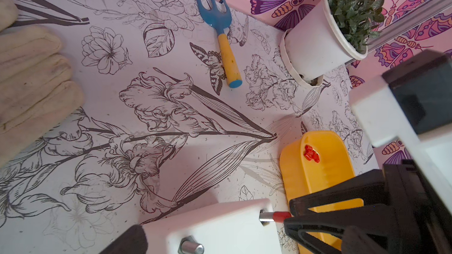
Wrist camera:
Break down the path from the hand to the blue hand rake near 219,34 into its three gripper-frame parts. -> 2.0 in left, 2.2 in up, 14.3 in forward
Estimate depth: the cream glove near 13,71. -> 7.7 in
Gripper needs to face the cream glove near 13,71. What's the shift across and up/down? -> 8.8 in left, 1.7 in up
